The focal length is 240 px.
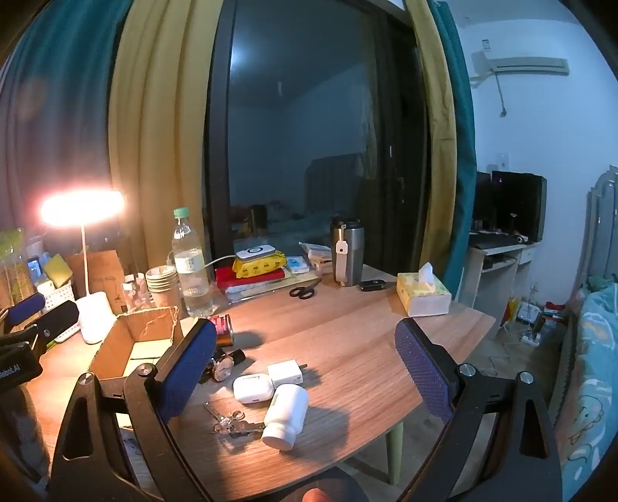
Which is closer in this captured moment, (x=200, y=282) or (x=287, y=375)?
(x=287, y=375)

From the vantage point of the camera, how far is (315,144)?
0.884m

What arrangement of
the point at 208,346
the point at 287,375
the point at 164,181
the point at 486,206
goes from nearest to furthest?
1. the point at 208,346
2. the point at 287,375
3. the point at 164,181
4. the point at 486,206

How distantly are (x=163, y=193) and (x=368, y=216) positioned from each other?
935 millimetres

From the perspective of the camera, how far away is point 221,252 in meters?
0.738

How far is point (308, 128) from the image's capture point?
2.783 feet

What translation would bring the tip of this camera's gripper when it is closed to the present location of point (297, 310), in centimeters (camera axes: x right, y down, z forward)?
(-1.8, 8.8, 36.7)

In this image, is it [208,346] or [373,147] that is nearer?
[208,346]

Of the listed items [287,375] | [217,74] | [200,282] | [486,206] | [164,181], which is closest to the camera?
[287,375]

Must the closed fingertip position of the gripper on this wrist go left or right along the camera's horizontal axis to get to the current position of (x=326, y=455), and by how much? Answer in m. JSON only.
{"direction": "right", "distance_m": 0.021}

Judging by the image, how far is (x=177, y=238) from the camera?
0.421 meters

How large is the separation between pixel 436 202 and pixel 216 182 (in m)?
0.935

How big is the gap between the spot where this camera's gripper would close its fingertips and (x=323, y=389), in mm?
215

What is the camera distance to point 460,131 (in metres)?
0.823

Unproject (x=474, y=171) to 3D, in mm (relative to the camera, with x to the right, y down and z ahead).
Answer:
(759, -363, 826)

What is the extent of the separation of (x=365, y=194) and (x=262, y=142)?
0.595 metres

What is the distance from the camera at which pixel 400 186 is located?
1058mm

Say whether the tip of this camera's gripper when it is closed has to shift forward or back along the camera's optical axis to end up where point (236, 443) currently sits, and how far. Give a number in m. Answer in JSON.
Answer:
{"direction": "forward", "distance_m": 0.068}

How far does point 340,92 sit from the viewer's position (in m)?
0.905

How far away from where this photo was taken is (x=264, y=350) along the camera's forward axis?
37.0 centimetres

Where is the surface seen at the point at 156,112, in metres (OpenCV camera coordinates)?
(-0.387, -0.361, 0.448)

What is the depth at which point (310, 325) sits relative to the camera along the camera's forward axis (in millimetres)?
440

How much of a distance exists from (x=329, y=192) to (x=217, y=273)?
23.08 inches

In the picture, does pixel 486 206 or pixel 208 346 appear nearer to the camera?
pixel 208 346

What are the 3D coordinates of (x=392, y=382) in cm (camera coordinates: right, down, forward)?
(12.0, 18.0, 27.9)

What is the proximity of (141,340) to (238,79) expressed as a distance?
0.812 m

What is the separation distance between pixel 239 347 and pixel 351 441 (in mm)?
248
